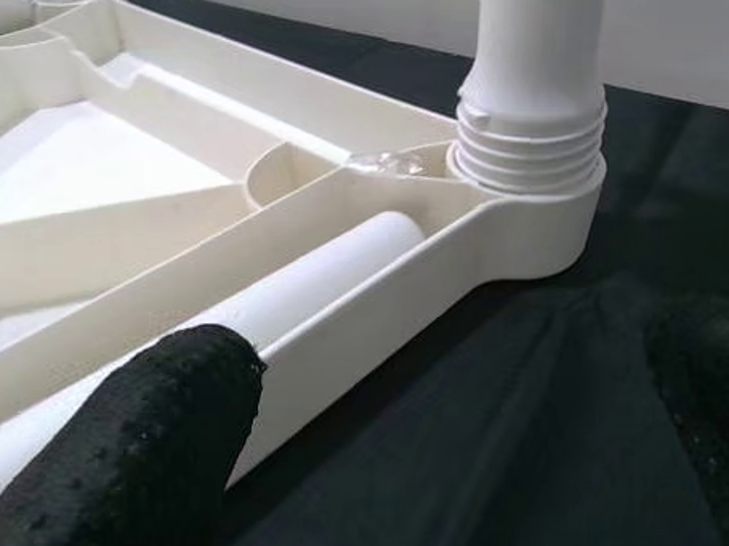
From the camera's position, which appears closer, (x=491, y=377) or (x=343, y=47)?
(x=491, y=377)

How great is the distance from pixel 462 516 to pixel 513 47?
14.3 centimetres

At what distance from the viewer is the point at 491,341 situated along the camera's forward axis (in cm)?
22.3

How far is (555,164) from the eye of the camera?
0.714ft

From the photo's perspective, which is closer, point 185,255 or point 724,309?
point 724,309

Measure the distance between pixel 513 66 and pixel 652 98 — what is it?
0.210 m

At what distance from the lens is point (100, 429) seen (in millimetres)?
68

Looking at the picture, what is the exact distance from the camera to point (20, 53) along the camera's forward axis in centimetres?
37.8

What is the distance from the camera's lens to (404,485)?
18.2 cm

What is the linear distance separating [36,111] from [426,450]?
1.041 ft

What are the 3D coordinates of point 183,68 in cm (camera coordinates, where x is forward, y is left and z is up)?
(39.2, 10.6, 12.1)

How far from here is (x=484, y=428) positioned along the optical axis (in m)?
0.194

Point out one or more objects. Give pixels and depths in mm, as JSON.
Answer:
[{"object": "upright leg", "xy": [532, 141], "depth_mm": 214}]

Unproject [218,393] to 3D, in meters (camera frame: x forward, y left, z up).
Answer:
(0.084, 0.019, -0.015)

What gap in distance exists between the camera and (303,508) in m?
0.180

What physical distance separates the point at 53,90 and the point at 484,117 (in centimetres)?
27.2

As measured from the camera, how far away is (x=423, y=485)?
0.181 metres

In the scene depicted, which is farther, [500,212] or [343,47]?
[343,47]
